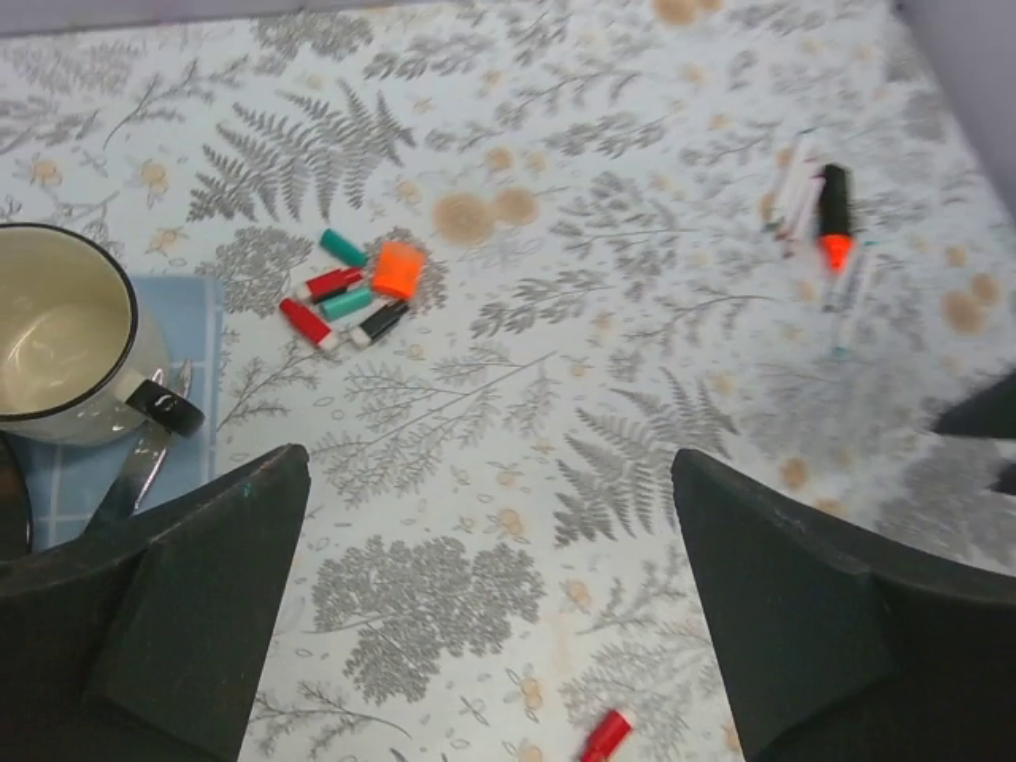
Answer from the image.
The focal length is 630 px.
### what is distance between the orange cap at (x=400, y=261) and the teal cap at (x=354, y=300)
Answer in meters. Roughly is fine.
Somewhere around 0.04 m.

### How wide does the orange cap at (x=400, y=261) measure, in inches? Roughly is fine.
About 1 in.

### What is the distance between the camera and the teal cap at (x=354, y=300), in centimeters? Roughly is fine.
I'd estimate 38 cm.

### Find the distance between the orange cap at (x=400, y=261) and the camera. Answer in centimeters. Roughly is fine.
Maybe 39 cm.

